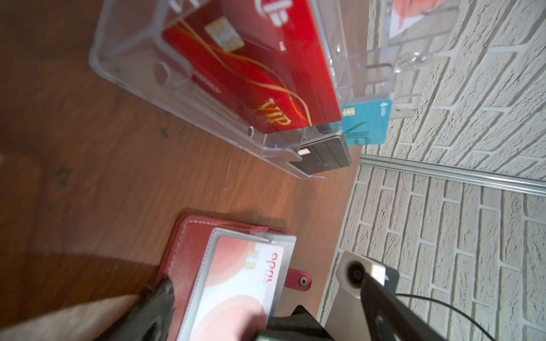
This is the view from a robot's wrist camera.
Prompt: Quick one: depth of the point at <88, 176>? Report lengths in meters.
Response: The point at <88, 176> sits about 0.061 m away.

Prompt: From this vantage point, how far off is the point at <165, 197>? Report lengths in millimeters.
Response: I'd estimate 86 mm.

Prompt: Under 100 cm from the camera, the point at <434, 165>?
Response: Yes

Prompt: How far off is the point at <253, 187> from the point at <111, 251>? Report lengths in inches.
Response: Approximately 3.6 in.

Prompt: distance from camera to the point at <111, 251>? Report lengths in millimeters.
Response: I'd say 72 mm.

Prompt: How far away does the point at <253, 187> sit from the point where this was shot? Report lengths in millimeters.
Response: 146 mm.

